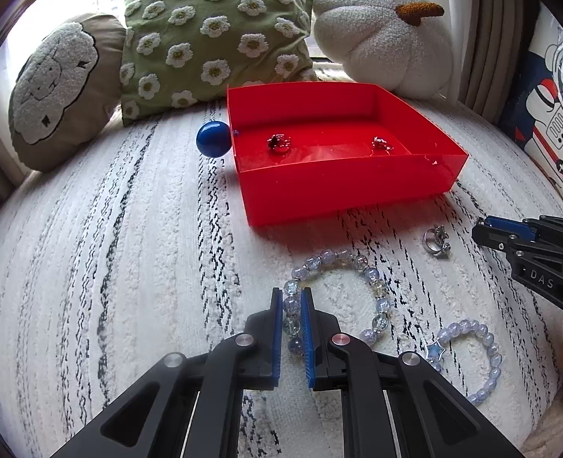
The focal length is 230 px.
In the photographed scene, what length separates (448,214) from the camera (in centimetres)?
17.8

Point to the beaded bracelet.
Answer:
(336,292)

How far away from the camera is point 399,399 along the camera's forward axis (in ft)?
0.172

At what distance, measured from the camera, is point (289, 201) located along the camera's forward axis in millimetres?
152

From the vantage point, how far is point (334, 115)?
280mm

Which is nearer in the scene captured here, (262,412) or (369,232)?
(262,412)

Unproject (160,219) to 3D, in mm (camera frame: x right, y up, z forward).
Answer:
(-105, 9, 181)

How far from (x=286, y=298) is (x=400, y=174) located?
0.397ft

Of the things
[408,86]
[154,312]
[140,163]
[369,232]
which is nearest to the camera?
[154,312]

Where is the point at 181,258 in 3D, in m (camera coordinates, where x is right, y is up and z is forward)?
(-0.072, -0.021, 0.156)

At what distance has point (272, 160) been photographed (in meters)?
0.221

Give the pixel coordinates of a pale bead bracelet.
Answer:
(471, 358)

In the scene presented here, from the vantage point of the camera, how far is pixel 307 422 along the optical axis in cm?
9.0

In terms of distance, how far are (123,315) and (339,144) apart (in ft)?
0.857

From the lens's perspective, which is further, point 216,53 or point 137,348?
point 216,53

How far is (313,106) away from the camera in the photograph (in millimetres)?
267

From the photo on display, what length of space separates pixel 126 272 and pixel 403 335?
7.93 inches

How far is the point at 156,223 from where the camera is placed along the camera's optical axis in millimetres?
177

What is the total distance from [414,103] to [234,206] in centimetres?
43.4
